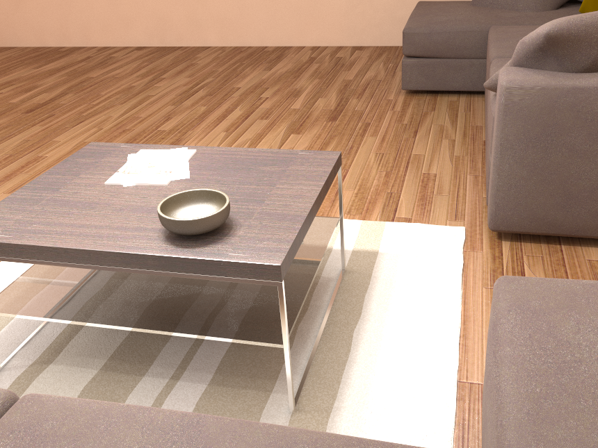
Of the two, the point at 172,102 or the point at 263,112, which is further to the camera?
the point at 172,102

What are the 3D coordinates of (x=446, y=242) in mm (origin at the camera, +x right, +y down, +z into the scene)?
(681, 83, 2824)

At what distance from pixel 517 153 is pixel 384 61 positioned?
11.9 ft

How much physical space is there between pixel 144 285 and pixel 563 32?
1.85m

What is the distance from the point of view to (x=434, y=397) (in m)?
1.97

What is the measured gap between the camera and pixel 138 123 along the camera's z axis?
470 centimetres

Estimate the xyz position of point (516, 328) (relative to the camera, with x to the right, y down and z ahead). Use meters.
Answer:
(0.50, 0.24, 1.41)

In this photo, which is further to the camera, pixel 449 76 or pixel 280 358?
pixel 449 76

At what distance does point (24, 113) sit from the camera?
16.8 feet

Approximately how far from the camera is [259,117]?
4656 millimetres

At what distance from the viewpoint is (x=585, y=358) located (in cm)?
127

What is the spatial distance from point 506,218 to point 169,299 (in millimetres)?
1527

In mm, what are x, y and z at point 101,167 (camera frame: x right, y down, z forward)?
(-772, -220, 2430)

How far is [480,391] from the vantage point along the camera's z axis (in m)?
1.99

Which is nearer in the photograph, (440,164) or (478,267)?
(478,267)

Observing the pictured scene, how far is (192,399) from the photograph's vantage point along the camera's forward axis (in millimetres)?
2046

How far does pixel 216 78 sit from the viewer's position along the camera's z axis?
5766 mm

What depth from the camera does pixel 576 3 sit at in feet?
16.3

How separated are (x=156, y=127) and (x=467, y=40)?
95.1 inches

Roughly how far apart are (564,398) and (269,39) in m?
6.23

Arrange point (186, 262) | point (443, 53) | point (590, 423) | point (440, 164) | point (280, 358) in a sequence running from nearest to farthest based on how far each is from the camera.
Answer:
point (590, 423) → point (186, 262) → point (280, 358) → point (440, 164) → point (443, 53)

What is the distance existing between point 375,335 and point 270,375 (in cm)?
42

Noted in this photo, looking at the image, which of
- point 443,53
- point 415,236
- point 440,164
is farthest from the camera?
point 443,53
